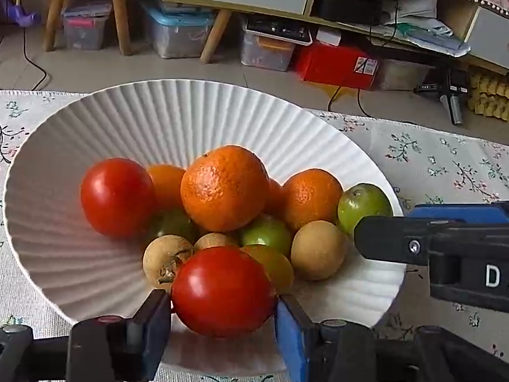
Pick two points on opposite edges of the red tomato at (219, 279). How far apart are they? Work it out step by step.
Real size: about 3.1 cm
Edge pixels: (212, 248), (232, 336)
Size in pixels = sqrt((232 - 212)^2 + (336 - 248)^2) = 90 px
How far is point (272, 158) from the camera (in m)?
0.27
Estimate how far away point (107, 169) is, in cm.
19.0
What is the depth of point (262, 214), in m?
0.21
